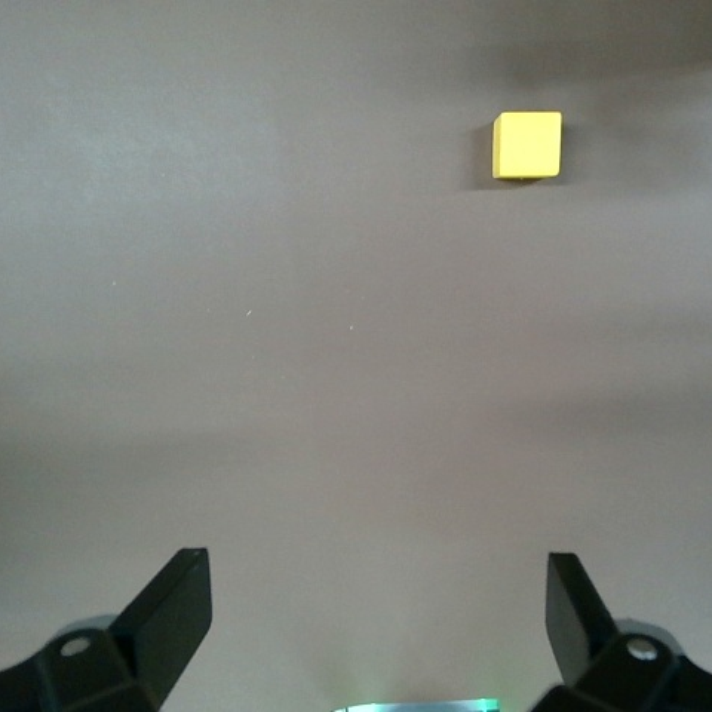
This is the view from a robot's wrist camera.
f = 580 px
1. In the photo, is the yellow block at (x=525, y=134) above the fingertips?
Yes.
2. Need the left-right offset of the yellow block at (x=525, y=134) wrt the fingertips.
9.9 cm right.
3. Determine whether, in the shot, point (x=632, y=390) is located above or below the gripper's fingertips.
Above.
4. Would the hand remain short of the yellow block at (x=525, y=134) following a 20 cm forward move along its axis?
Yes.
